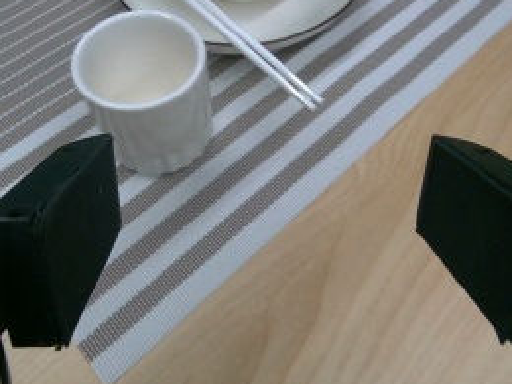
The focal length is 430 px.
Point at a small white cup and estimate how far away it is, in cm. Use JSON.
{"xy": [138, 64], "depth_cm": 23.8}
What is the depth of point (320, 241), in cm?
23.3
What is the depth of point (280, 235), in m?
0.23
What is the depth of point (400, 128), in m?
0.27
